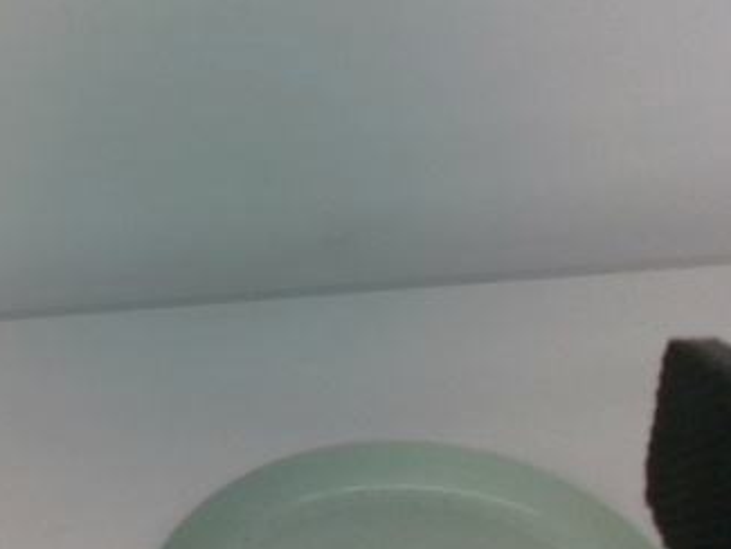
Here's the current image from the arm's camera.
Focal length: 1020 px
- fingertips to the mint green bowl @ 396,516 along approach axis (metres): 0.227
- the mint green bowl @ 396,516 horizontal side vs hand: right
